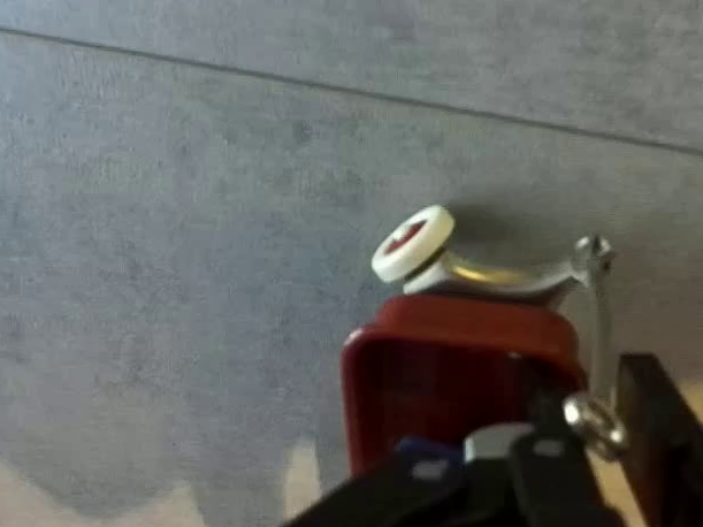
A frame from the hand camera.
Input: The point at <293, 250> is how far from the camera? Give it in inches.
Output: About 8.5 in.
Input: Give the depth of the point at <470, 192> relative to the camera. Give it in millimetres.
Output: About 191 mm.
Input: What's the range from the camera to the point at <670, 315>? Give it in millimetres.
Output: About 190 mm.
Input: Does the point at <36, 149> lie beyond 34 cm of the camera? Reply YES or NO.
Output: NO.
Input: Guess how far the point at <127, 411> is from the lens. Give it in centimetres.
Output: About 26.6 cm.
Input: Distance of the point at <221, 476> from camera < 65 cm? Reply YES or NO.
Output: YES.
